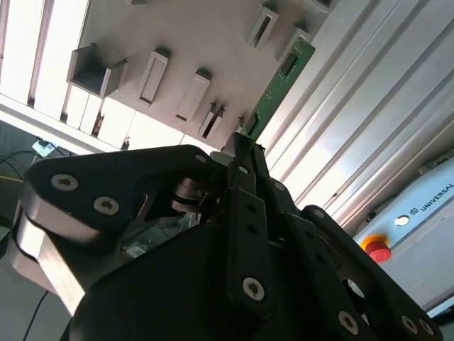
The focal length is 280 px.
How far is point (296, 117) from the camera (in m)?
0.328
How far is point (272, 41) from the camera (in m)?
0.281
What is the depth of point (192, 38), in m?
0.283
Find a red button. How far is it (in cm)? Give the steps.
Pixel: (377, 249)
Endpoints: (370, 242), (387, 259)
Apparent span = √((387 − 370)² + (259 − 242)²) = 24 px
Actual span ≈ 3.0 cm
Depth = focal length × actual span ÷ apparent span = 280 × 3.0 ÷ 24 = 35.0 cm
